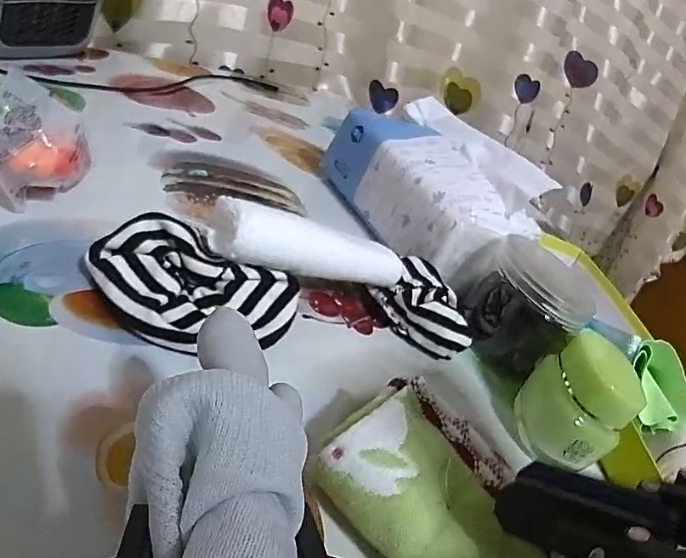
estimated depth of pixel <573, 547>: 13.2 centimeters
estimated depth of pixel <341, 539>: 16.5 centimeters
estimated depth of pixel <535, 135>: 87.4 centimeters
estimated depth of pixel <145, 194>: 28.1 centimeters
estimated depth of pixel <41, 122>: 22.5 centimeters
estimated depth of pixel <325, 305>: 26.7 centimeters
